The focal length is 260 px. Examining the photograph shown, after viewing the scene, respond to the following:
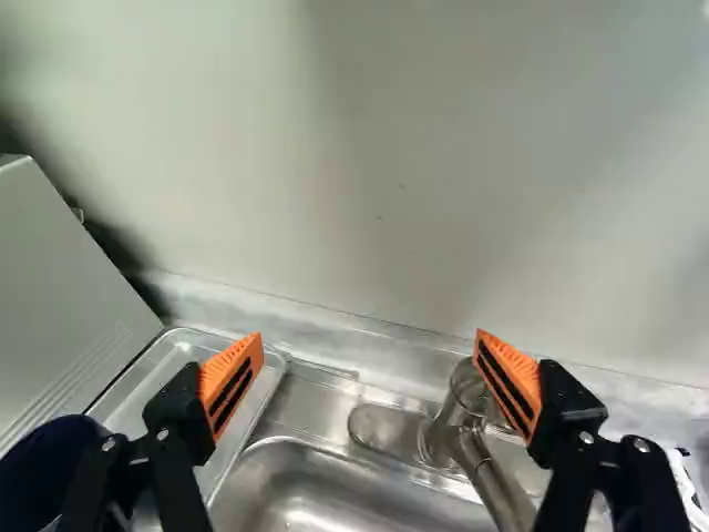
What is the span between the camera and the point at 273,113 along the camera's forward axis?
236 millimetres

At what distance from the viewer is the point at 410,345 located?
36.7 cm

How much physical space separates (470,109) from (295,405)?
0.413 meters

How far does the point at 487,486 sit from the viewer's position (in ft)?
0.617

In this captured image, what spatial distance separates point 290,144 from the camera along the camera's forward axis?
250 millimetres

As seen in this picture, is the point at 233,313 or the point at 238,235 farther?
the point at 233,313

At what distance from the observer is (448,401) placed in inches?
10.29

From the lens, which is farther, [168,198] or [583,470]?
[168,198]

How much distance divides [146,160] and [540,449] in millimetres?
441

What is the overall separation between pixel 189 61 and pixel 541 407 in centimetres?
34.9

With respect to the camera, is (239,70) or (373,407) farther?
(373,407)

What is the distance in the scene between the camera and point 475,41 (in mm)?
170

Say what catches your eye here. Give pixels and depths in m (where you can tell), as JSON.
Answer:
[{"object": "faucet", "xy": [440, 436], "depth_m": 0.296}, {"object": "cup", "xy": [43, 471]}]

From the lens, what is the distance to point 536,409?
0.111m

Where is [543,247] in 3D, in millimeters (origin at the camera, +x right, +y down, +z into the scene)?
(169, -26, 248)

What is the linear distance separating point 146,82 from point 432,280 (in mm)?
353

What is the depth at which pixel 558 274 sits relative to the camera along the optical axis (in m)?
0.262

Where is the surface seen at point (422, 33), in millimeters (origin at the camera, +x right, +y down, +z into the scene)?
(39, -162, 175)
